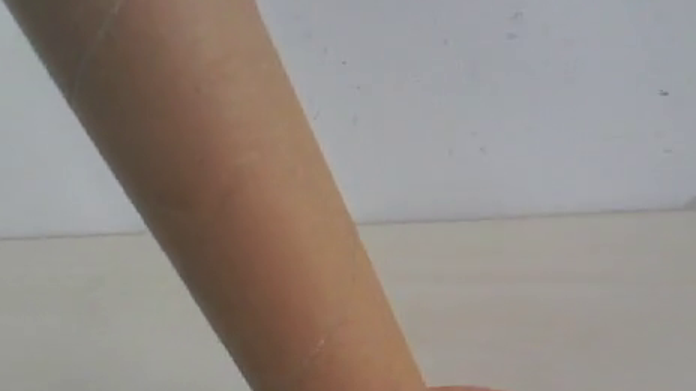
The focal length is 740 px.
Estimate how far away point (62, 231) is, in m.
0.691
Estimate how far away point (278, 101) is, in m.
0.167
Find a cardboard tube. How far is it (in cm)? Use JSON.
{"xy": [155, 45], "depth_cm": 14.5}
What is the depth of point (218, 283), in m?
0.181
